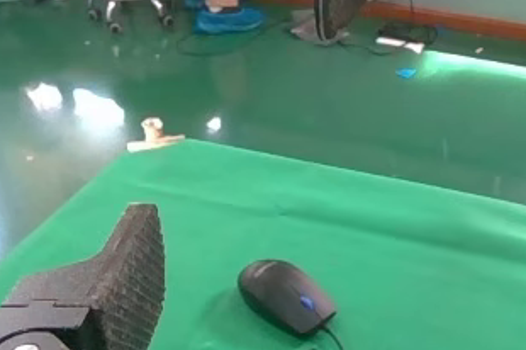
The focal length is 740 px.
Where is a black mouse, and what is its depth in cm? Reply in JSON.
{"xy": [282, 294], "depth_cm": 68.6}
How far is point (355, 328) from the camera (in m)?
0.710
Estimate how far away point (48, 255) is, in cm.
78.8
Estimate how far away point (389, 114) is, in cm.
273.8
